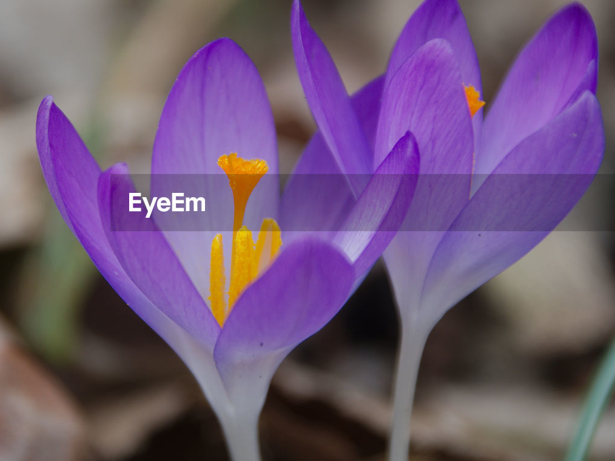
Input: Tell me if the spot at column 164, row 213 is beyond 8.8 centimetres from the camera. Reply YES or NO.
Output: YES.
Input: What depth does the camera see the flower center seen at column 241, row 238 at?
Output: 14.1 centimetres.
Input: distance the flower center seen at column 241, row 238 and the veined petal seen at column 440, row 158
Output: 2.8 centimetres.
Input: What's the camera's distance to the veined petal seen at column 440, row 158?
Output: 12.9 centimetres.
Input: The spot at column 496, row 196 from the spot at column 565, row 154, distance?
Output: 0.9 centimetres.
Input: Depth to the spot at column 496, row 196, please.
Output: 12.9 centimetres.
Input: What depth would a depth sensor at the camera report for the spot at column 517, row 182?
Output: 12.8 centimetres.
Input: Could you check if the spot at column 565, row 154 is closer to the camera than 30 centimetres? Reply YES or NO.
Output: YES.
